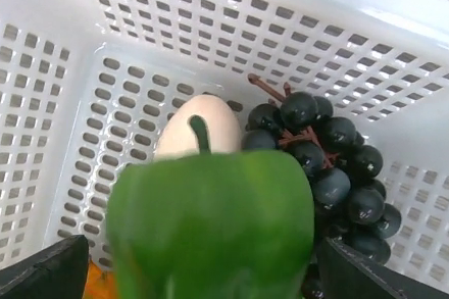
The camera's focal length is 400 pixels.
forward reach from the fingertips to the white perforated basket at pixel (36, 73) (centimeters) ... 11
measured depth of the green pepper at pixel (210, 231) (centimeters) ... 14
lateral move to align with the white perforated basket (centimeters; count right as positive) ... -9
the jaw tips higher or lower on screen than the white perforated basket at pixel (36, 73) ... lower
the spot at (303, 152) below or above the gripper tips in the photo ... above
